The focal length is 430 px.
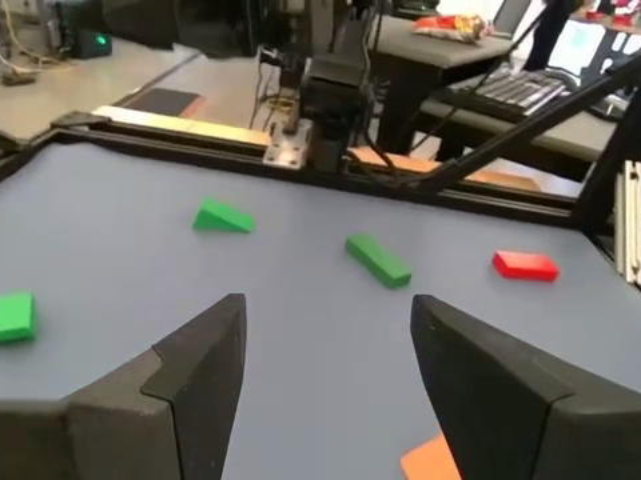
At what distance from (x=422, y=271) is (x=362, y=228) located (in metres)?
0.089

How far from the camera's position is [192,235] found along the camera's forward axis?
0.434 metres

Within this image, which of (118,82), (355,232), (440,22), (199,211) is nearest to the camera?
(199,211)

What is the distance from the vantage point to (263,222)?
0.483 meters

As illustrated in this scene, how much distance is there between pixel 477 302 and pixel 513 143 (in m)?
0.239

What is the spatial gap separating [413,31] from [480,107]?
33.3cm

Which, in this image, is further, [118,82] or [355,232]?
[118,82]

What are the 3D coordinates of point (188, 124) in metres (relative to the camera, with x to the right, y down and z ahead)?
(-0.208, -0.182, 0.669)

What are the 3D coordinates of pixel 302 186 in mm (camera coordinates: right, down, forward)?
(-25, -72, 577)

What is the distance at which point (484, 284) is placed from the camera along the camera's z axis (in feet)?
1.504

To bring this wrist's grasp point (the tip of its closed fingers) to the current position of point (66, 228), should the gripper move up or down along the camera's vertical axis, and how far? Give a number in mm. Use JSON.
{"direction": "up", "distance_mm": 31}

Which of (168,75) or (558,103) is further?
(168,75)

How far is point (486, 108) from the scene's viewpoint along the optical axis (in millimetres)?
771

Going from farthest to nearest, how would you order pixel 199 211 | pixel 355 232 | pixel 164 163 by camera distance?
pixel 164 163, pixel 355 232, pixel 199 211

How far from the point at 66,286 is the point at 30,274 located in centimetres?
3.6

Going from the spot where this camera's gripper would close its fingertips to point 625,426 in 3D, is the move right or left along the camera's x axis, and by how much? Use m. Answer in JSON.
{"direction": "right", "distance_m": 0.031}

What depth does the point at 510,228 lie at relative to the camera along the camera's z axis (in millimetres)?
583

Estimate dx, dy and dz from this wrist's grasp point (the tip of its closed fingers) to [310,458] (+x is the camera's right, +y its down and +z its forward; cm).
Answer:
(-0.8, 11.3, 15.2)

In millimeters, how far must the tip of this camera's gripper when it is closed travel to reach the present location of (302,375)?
219

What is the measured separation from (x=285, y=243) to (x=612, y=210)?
0.440 m

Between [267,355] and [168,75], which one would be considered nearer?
[267,355]

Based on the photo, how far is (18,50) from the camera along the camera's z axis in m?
3.596

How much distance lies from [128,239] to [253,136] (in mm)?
312

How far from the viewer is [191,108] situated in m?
3.169

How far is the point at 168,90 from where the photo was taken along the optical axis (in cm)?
345.4

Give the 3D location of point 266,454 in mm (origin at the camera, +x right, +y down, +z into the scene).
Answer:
(-33, 130, 258)

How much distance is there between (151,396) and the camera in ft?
0.191
